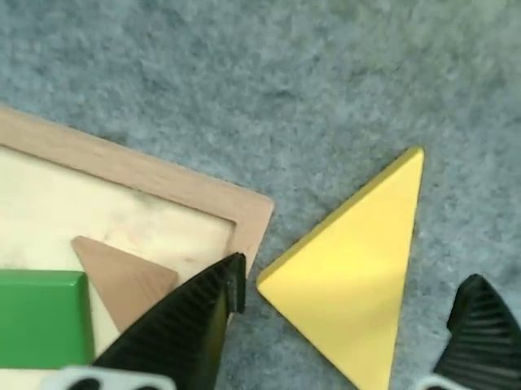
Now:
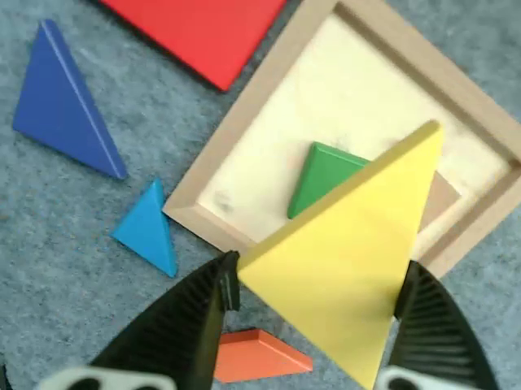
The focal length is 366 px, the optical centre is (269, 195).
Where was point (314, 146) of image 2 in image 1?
out of view
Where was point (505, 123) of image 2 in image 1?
[178, 183]
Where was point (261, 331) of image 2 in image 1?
out of view
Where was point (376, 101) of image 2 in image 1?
[29, 202]
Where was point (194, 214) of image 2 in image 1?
out of view
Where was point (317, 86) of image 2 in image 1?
out of view
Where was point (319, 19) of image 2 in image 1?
out of view
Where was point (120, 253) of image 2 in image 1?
out of view
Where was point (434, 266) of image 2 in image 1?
hidden
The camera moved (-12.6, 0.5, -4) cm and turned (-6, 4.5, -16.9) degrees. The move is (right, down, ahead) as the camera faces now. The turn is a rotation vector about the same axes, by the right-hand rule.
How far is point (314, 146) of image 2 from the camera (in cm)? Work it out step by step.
Match in image 1: out of view, so can't triangulate
Depth ≈ 15.0 cm
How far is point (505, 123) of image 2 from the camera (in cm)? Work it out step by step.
Match in image 1: (178, 183)
Lens distortion: small
Without the rotation = (178, 183) rotated by (6, -4.5, 16.9) degrees = (159, 113)
Shift in x = 159 - 505 = -346 px
Pixels from centre = 159 - 269 = -110 px
Depth = (focal length × move right - pixels from centre × move ahead) / shift = (366 × (-12.6) - (-110) × (-4)) / (-346) = (-4611.6 - 440) / (-346) = -5051.6 / (-346) = 14.6 cm
